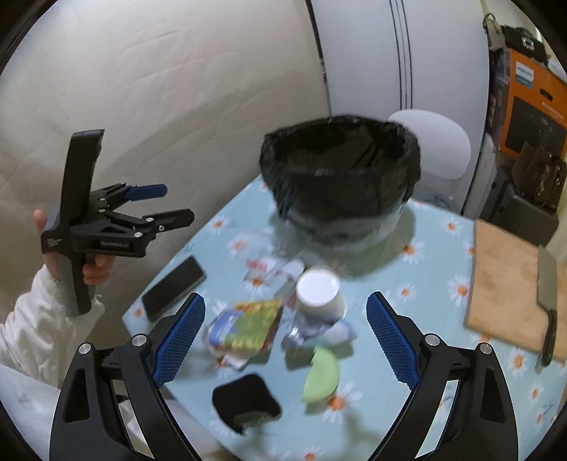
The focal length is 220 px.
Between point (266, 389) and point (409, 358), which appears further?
point (266, 389)

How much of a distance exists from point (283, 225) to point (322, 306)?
25.5 centimetres

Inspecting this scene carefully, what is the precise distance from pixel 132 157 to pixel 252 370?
1.494 feet

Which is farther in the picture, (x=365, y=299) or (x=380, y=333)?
(x=365, y=299)

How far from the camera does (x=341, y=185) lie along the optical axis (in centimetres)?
24.6

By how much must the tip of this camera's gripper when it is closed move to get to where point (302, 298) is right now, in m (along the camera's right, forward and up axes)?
(0.023, 0.123, -0.038)

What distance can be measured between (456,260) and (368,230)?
0.688 feet

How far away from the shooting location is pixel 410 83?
81.8 cm

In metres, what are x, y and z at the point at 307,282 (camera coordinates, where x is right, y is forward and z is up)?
(0.031, 0.268, -0.058)

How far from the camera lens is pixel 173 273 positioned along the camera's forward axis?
42.7 centimetres

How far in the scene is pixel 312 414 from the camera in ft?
0.715

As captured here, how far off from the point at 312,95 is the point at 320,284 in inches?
32.87

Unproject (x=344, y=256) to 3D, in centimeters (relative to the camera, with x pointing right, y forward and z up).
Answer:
(11.1, 38.3, -3.7)

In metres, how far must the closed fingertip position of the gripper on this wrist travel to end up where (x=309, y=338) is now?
0.137

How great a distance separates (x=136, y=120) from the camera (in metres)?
0.332

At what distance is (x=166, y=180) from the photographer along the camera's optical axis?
1.441ft

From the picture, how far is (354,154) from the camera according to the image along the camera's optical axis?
0.431m

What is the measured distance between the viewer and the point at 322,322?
0.247 metres

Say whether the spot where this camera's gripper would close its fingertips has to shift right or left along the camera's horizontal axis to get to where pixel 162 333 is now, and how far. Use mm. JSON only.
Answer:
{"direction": "left", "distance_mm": 53}

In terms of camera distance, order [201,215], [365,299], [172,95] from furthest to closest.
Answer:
[201,215] → [172,95] → [365,299]

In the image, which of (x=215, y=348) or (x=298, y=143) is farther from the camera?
(x=298, y=143)

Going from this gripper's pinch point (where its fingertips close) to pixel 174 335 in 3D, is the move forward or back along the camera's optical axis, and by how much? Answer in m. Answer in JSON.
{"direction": "back", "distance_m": 0.050}

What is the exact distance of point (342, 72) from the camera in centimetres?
100.0

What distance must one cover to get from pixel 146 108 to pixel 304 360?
55.8cm

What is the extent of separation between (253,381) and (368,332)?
0.178 m

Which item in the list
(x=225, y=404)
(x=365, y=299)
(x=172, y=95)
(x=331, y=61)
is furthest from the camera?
(x=331, y=61)

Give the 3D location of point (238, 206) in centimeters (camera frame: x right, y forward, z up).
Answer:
(-11.5, 55.4, 7.6)
